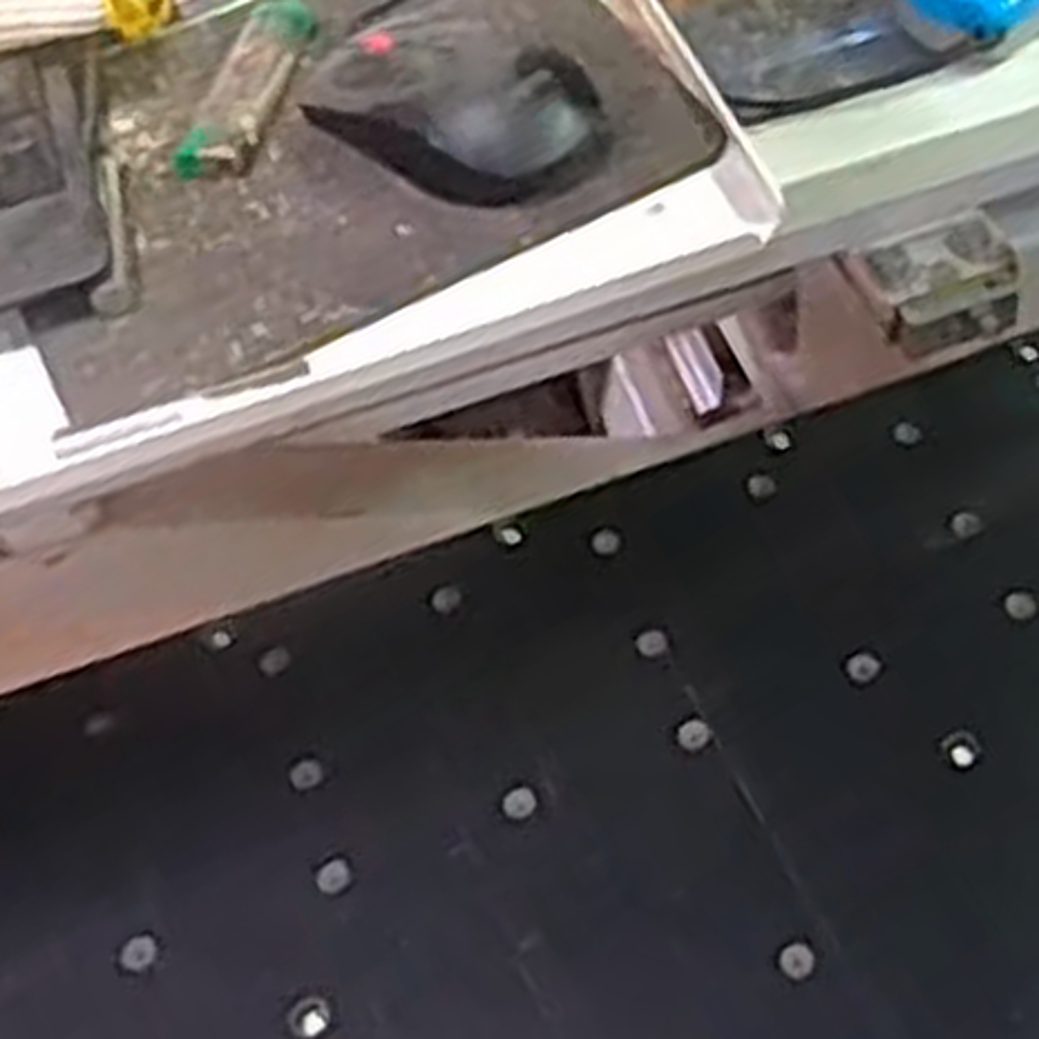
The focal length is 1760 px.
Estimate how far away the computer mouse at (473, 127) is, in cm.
57.7
